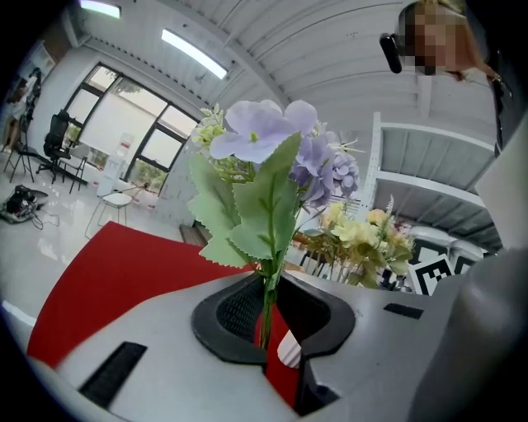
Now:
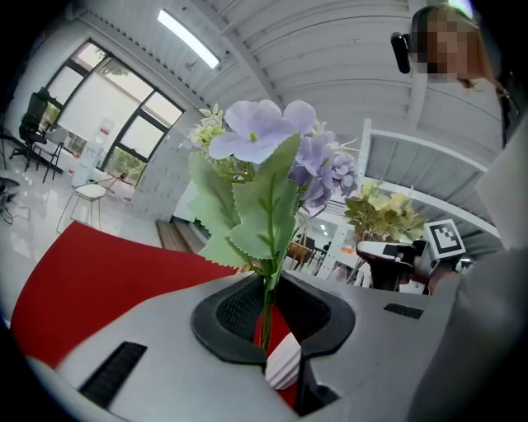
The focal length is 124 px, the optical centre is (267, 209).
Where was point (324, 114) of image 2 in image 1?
[331, 112]
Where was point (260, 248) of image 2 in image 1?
moved
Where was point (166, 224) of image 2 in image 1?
[189, 229]
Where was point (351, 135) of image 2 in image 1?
[364, 130]
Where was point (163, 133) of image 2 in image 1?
[182, 143]
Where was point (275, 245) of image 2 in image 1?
moved
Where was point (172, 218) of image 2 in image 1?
[195, 222]
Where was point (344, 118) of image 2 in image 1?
[355, 113]
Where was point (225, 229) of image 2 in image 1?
moved
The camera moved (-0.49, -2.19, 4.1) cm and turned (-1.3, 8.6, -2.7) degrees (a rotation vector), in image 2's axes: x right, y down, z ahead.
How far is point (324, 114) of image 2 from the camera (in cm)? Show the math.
Same point in image 1: (331, 112)
Lens distortion: too large to triangulate
Estimated depth: about 152.2 cm
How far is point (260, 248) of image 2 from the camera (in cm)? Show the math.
Same point in image 1: it moved, so can't triangulate
Estimated depth: about 8.9 cm
